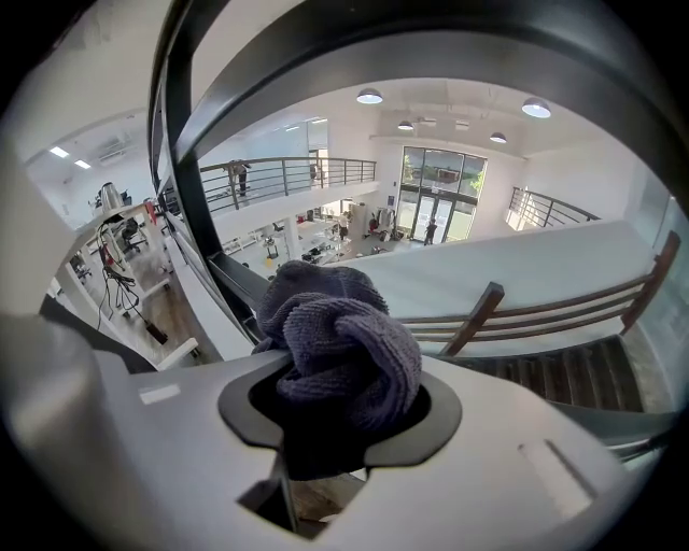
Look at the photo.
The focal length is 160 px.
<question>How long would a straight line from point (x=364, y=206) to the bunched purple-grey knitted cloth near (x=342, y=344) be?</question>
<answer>My estimate is 6.44 m.</answer>
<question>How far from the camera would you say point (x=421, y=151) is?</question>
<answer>About 4.21 m from the camera.</answer>
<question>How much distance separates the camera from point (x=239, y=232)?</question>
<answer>Approximately 2.14 m.</answer>
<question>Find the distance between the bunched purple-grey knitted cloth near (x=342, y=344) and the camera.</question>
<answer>The depth is 0.10 m.</answer>
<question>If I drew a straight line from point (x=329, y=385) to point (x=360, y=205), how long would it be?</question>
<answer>Looks like 6.45 m.</answer>
